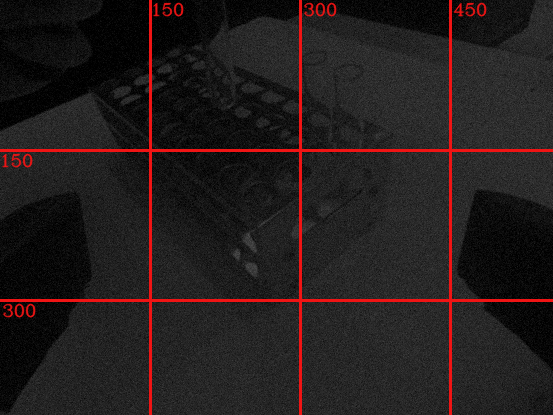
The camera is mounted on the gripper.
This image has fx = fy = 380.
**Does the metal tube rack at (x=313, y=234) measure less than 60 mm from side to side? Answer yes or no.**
No.

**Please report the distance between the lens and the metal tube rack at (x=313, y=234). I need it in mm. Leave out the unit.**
214

